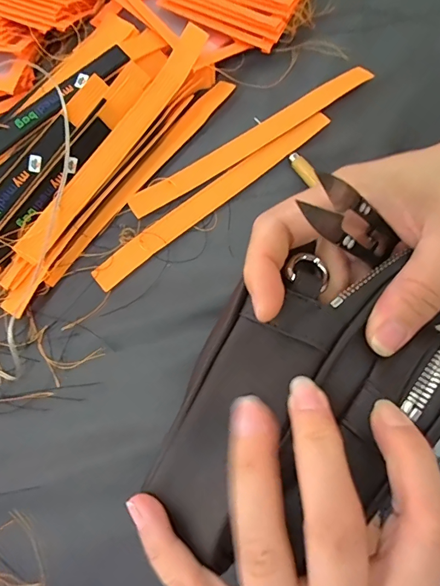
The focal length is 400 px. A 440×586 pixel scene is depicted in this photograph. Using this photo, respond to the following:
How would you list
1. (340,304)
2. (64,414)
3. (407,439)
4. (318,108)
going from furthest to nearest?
1. (318,108)
2. (64,414)
3. (340,304)
4. (407,439)

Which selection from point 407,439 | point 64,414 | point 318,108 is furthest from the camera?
point 318,108

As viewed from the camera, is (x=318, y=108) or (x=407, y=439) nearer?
(x=407, y=439)

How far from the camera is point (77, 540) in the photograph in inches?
10.74

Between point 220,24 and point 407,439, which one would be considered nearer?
point 407,439

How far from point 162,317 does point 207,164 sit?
13.0 cm

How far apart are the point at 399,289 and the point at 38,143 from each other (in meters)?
0.279

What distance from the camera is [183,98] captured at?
0.329m

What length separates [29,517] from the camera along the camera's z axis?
277 millimetres

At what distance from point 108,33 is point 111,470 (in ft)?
1.131

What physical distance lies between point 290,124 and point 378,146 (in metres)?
0.080

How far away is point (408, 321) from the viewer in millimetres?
171

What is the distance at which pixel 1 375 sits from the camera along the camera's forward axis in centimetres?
29.7

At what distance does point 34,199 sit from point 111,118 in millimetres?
87

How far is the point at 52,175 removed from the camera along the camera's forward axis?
0.311 meters

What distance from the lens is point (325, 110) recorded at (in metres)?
0.329

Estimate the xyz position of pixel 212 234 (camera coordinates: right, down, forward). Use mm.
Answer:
(-6, -47, 318)

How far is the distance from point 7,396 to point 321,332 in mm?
242

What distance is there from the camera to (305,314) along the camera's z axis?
6.90 inches

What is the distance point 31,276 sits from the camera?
0.303 metres

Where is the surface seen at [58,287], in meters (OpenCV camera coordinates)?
(-0.125, -0.004, 0.313)

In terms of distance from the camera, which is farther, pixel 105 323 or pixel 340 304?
pixel 105 323

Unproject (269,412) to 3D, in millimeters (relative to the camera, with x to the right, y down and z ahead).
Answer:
(19, 46, 153)
